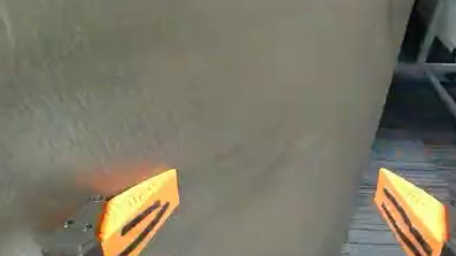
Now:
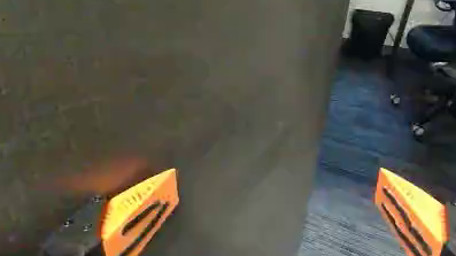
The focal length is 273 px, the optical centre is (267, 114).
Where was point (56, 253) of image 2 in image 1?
on the gripper
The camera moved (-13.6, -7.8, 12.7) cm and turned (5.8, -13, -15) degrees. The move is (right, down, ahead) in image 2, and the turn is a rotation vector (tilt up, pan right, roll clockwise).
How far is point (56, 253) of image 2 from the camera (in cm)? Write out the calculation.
Same point in image 1: it moves with the camera, so can't triangulate
Depth by eye ≈ 10.7 cm
